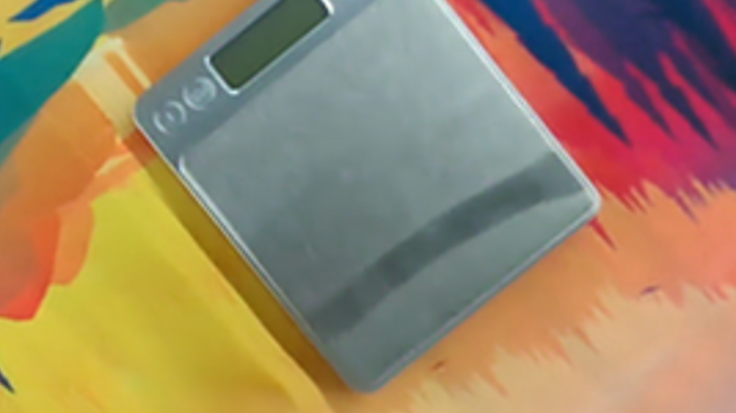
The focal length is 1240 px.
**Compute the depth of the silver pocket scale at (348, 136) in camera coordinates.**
Approximately 420 mm.

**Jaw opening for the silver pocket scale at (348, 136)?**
That'd be about 106 mm.

